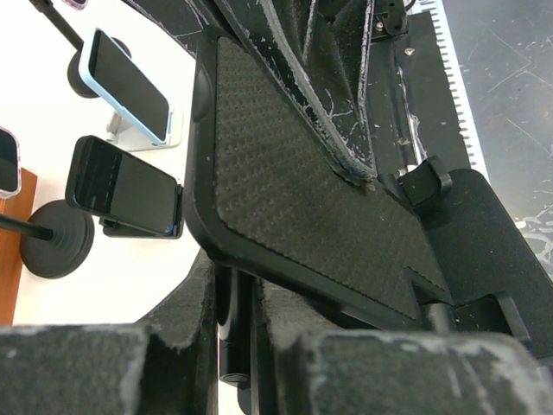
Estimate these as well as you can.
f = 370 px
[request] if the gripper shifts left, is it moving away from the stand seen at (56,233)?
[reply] no
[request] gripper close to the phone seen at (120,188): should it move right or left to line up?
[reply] left
